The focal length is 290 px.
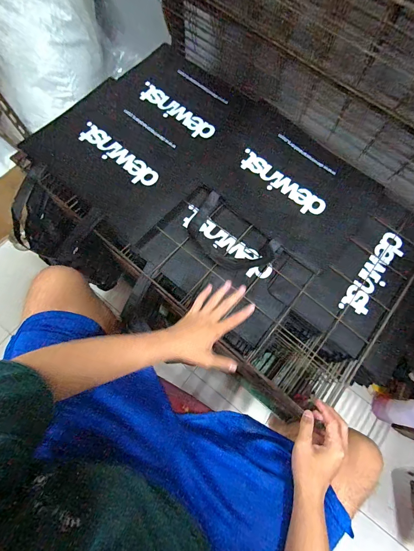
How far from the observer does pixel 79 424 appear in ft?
1.270

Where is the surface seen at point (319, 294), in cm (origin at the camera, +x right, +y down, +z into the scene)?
(28.0, 4.8, 71.2)

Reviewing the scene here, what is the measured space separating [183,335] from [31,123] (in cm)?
111.4

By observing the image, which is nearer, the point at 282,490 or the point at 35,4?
the point at 282,490

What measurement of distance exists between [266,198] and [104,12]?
1185 millimetres

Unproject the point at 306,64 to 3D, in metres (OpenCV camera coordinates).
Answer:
(0.256, -0.545, 0.743)

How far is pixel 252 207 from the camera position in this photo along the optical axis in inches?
30.88

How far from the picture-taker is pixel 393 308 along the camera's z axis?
71.0cm

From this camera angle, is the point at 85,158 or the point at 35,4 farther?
the point at 35,4

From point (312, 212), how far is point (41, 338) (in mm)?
704

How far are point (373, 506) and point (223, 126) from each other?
133.0cm

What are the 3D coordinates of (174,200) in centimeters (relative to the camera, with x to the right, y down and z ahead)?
(-8.6, -19.9, 76.1)

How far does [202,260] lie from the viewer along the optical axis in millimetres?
715

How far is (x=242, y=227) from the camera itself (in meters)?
0.766

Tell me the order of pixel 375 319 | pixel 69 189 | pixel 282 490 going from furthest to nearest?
pixel 69 189 → pixel 375 319 → pixel 282 490

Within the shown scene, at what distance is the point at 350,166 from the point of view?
0.812 m

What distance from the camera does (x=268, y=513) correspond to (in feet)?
1.403

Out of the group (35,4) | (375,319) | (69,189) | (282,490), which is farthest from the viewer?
(35,4)

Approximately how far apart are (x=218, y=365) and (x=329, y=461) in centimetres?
21.2

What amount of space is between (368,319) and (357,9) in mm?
690

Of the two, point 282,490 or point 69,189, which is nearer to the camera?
point 282,490

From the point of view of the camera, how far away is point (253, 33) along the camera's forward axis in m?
0.779

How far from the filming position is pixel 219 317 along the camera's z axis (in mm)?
517
